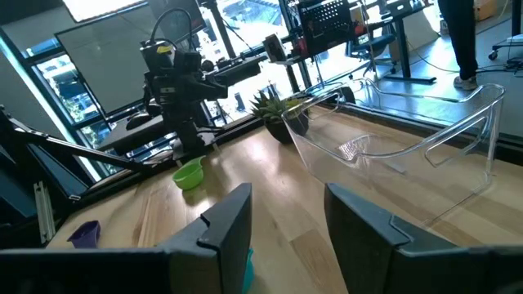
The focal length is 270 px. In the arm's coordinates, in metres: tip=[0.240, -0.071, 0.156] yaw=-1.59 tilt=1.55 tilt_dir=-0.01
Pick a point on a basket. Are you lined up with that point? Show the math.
Basket: at (414, 167)
Going straight down, the gripper lands: below the picture
Error right in the picture ~ 0.104 m
Error up in the picture ~ 0.129 m
Picture right, in the arm's axes = (cos(yaw), sin(yaw)) = (cos(-1.59), sin(-1.59)) = (-0.019, -1.000)
Picture up, in the arm's axes = (-sin(yaw), cos(yaw)) = (1.000, -0.019)
Move = error right * picture right + error up * picture up = 0.104 * (-0.019, -1.000) + 0.129 * (1.000, -0.019) = (0.127, -0.106) m
New position = tip + move = (0.240, -0.071) + (0.127, -0.106) = (0.367, -0.177) m
Length of the move = sqrt(0.127**2 + (-0.106)**2) = 0.165 m
Lined up (within 0.02 m)? 0.165 >= 0.02, so no
